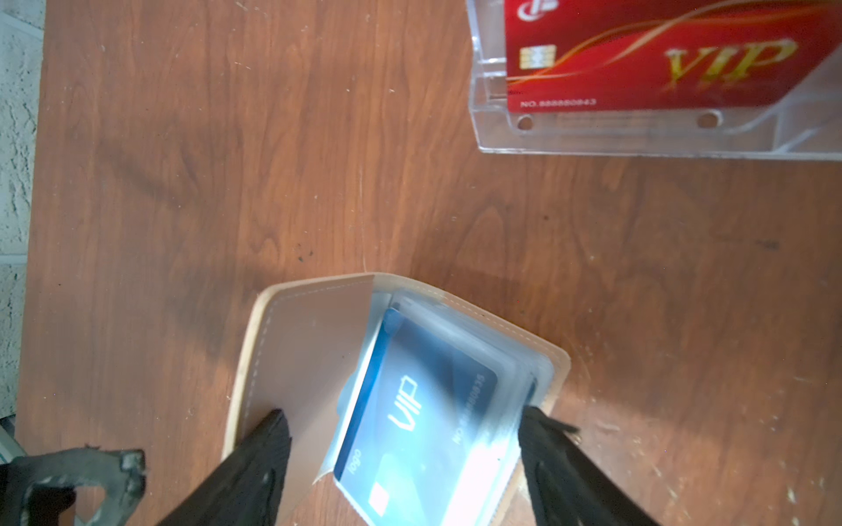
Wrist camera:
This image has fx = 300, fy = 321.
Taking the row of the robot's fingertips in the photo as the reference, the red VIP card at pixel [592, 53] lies above it.
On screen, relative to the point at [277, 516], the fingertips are higher.
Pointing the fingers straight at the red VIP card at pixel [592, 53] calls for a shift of 59mm right and 101mm up.
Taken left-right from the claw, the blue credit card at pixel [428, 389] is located 8mm right.
